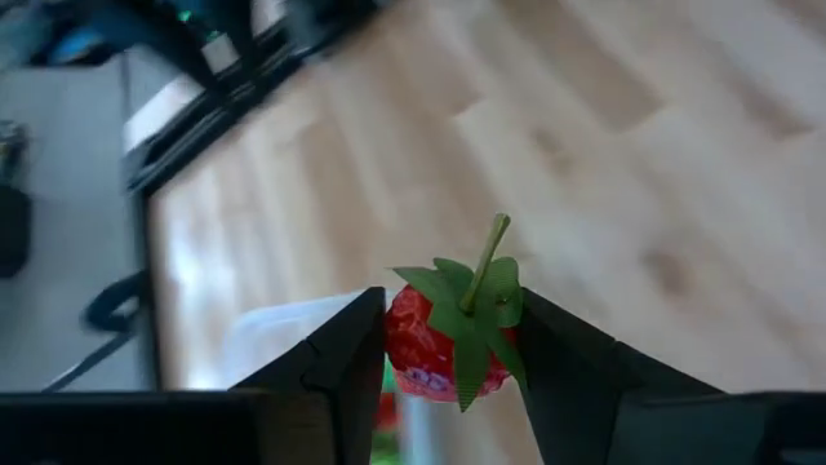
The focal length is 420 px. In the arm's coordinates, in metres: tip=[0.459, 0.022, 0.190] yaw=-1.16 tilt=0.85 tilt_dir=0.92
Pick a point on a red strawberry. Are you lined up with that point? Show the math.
Red strawberry: pixel (433, 349)
Where the gripper would land if it went straight down: (455, 309)
Offset right in the picture ≈ 0.005 m, after correcting for the viewing angle (in raw pixels, the point is left of the landing spot)
Offset up in the picture ≈ -0.012 m
Picture right, in the arm's axes = (cos(yaw), sin(yaw)) = (cos(-1.16), sin(-1.16)) = (0.399, -0.917)
Picture up, in the arm's axes = (-sin(yaw), cos(yaw)) = (0.917, 0.399)
Move = offset right × picture right + offset up × picture up = 0.005 × (0.399, -0.917) + (-0.012) × (0.917, 0.399) = (-0.009, -0.009) m
New position = tip + move = (0.459, 0.022) + (-0.009, -0.009) = (0.450, 0.013) m
Distance to move = √((-0.009)² + (-0.009)²) = 0.013 m
Lined up (within 0.02 m)? 0.013 < 0.02, so yes
